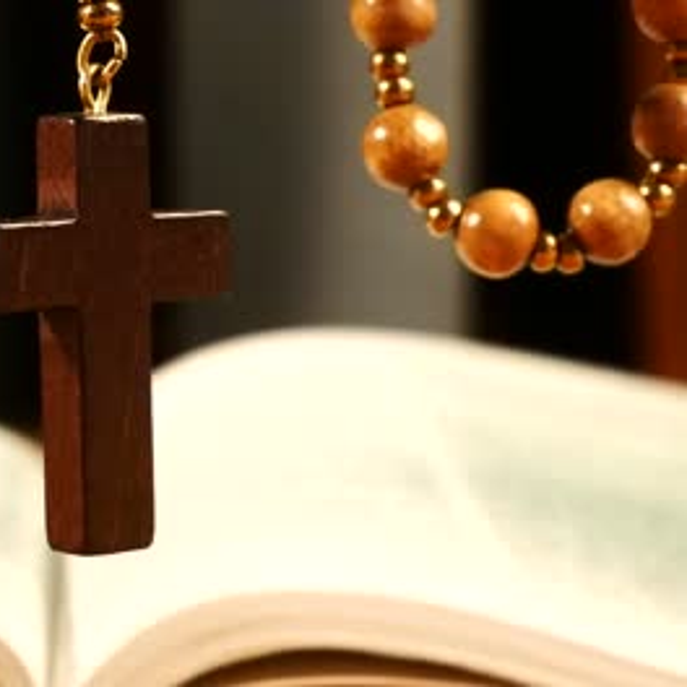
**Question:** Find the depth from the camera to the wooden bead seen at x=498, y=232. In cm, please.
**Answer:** 28.7 centimetres

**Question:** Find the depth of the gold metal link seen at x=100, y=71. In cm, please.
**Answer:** 27.6 centimetres

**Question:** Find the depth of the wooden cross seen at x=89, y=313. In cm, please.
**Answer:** 27.5 centimetres

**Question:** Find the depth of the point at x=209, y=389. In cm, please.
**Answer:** 35.4 centimetres

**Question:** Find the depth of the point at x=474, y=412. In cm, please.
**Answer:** 35.9 centimetres

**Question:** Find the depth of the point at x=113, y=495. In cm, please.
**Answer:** 27.7 centimetres

